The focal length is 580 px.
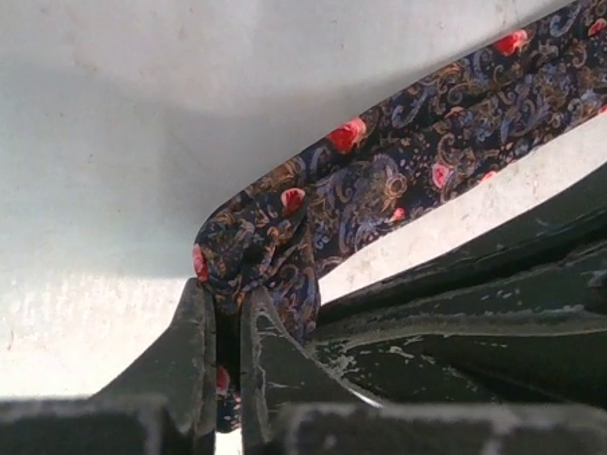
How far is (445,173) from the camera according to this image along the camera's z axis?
0.225m

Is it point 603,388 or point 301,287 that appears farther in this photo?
point 301,287

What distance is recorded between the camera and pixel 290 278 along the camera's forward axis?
161 millimetres

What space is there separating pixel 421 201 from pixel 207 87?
9.2 centimetres

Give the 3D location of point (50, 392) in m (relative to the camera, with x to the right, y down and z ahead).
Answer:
(-0.080, 0.052, 0.175)

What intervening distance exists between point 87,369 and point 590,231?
147mm

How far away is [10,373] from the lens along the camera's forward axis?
0.167m

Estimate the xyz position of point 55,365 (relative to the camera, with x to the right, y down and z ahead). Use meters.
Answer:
(-0.078, 0.043, 0.174)

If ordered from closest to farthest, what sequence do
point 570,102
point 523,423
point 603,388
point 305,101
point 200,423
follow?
point 523,423, point 200,423, point 603,388, point 305,101, point 570,102

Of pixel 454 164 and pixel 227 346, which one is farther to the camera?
pixel 454 164

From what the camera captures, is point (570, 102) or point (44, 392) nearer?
point (44, 392)

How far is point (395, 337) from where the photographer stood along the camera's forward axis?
0.434 feet

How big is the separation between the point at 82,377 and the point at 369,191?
0.378 feet

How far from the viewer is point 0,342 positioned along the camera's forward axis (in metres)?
0.163

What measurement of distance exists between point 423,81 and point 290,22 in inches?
2.30

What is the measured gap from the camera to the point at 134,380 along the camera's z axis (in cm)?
8.2

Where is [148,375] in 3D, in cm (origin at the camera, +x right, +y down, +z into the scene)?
(-2.3, 2.2, 8.5)

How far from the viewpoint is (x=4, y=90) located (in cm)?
14.9

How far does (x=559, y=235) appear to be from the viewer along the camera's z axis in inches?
4.67

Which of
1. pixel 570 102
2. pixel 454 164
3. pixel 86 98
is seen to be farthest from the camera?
pixel 570 102

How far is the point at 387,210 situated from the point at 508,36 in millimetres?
87

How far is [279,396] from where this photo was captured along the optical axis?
77 millimetres

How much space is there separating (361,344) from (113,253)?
0.277ft
